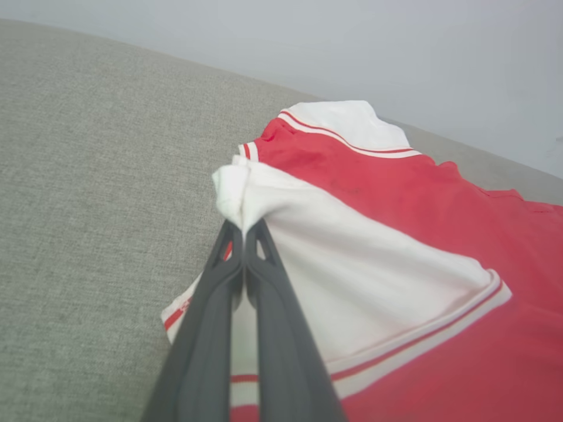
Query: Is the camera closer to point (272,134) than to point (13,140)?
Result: no
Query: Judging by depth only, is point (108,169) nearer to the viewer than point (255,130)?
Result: yes
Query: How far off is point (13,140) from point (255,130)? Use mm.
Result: 192 mm
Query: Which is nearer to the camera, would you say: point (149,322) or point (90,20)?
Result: point (149,322)
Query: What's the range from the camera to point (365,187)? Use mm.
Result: 266 mm
